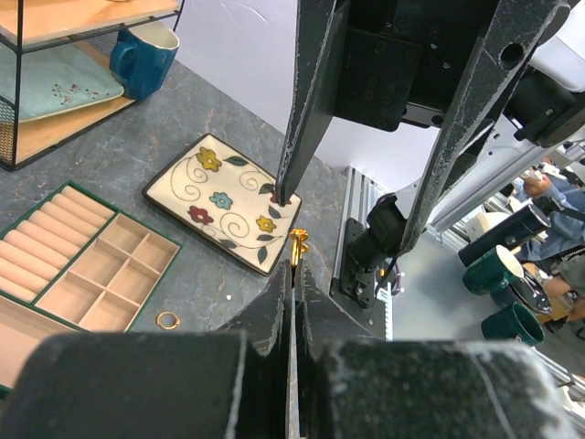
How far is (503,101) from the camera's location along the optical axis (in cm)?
16.7

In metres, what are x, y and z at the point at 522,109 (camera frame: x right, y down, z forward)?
(0.283, -0.140, 0.447)

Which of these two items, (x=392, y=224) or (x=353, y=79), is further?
(x=392, y=224)

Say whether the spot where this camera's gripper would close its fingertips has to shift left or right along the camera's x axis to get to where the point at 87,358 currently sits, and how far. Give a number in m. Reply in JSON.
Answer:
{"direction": "left", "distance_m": 0.018}

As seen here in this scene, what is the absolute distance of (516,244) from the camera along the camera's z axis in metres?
0.837

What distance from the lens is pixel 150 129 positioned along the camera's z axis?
587 mm

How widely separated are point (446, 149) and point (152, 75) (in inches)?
21.04

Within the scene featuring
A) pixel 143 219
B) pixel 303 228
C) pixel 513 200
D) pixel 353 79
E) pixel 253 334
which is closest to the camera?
pixel 253 334

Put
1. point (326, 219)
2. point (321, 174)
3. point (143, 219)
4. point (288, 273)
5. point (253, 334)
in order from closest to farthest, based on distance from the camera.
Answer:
point (253, 334) < point (288, 273) < point (143, 219) < point (326, 219) < point (321, 174)

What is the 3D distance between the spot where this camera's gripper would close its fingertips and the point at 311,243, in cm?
48.8

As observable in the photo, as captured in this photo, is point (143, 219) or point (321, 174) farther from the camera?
point (321, 174)

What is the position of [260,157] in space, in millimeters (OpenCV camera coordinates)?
(-75, -125, 711)

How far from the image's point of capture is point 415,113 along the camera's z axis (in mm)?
193

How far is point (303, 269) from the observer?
12.5 cm

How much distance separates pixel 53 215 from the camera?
390mm

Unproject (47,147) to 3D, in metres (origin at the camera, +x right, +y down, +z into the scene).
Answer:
(-0.317, -0.093, 0.451)

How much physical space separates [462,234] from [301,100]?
1.006 meters

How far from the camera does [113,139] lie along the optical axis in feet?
1.737

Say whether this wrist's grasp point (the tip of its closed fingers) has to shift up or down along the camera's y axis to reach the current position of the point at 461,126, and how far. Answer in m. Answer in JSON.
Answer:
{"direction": "up", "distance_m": 0.055}

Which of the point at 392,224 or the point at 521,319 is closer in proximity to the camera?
the point at 392,224

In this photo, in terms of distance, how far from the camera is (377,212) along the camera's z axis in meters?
0.600

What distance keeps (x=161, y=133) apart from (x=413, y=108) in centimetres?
50.5

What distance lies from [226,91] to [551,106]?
24.83 inches

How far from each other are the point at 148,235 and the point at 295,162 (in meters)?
0.343

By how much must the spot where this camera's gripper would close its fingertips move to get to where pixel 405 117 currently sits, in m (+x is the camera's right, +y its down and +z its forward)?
(0.061, -0.076, 0.049)

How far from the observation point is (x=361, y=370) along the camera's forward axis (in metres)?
0.032

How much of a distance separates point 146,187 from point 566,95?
1.741 feet
